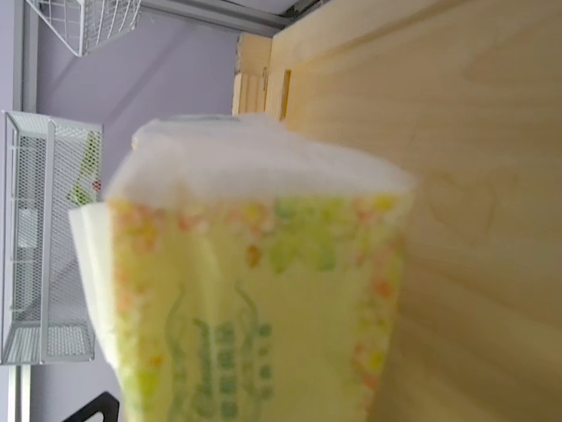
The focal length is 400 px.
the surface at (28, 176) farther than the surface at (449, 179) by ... 0.391 m.
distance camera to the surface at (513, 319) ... 0.092 m.
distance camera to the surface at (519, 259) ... 0.091 m.
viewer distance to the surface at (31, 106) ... 0.535 m.
